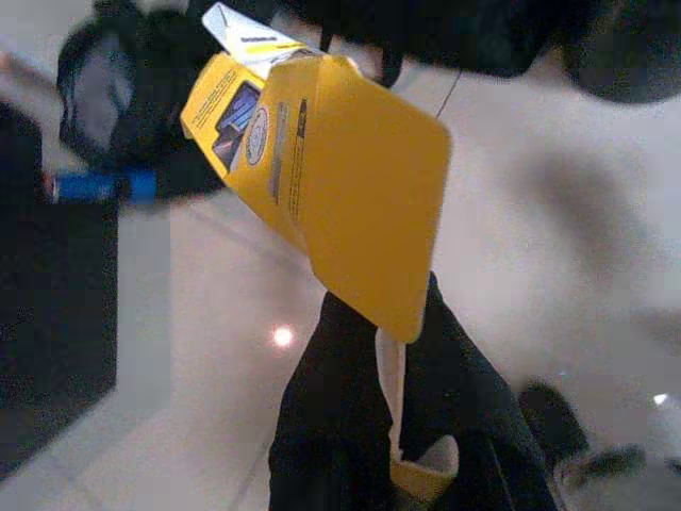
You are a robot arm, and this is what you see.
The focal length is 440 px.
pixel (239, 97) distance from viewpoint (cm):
15.6
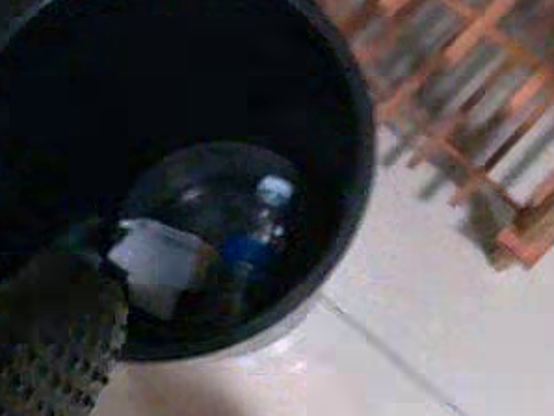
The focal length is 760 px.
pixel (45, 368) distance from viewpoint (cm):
7.9
